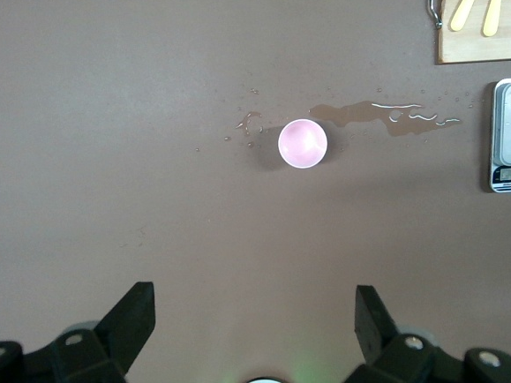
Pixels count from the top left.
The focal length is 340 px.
Measured across, the small round light-pink plastic cup at <303, 140> comes to 78 mm.
The small round light-pink plastic cup at <303, 140> has a depth from the camera of 565 mm.
The estimated depth of the puddle at <401, 122> from the camera is 618 mm.
